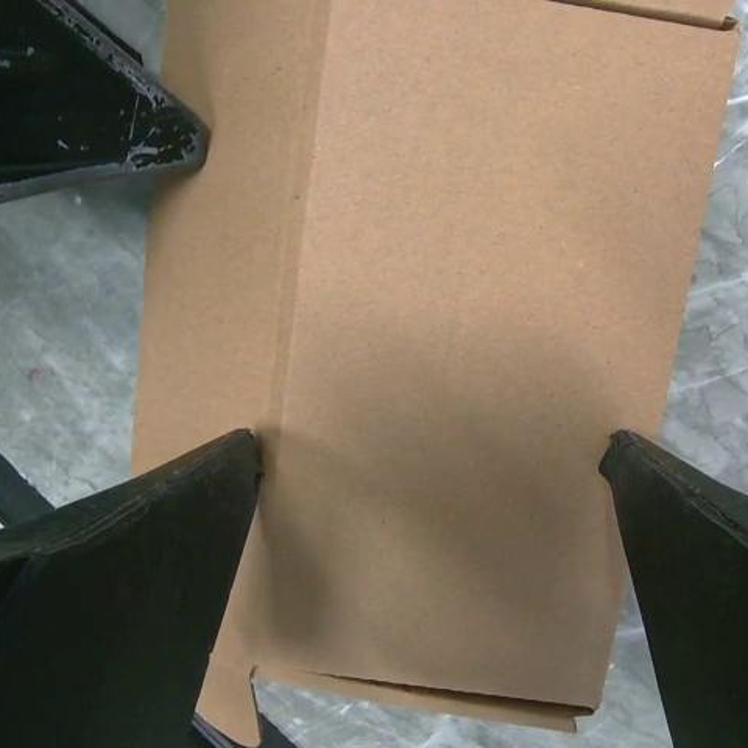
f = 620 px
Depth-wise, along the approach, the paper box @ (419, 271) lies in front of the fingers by 3 centimetres.
